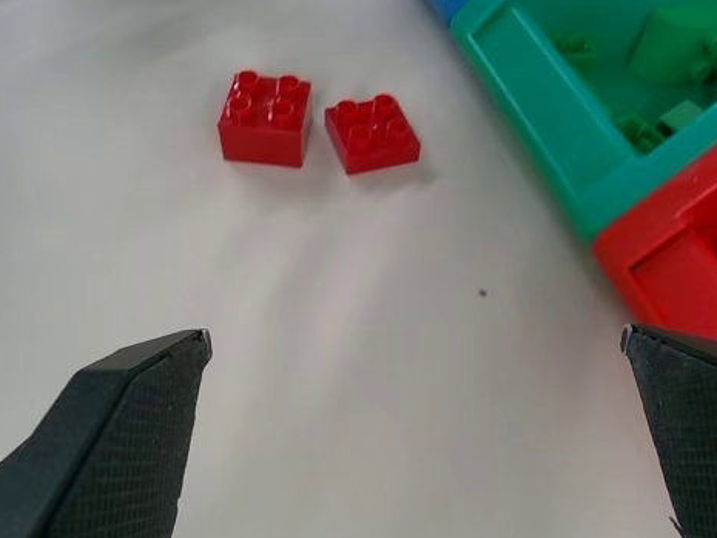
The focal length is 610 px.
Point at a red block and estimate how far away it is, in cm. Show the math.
Pixel: (264, 125)
Edge pixels: (222, 113), (309, 123)
Span in pixels = √((309 - 222)² + (123 - 113)²) = 88 px
Real span ≈ 3.3 cm
Distance = focal length · real span / span in pixels = 610 · 3.3 / 88 = 22.9 cm
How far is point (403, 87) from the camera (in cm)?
28.2
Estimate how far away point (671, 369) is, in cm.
8.9
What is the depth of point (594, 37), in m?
0.274
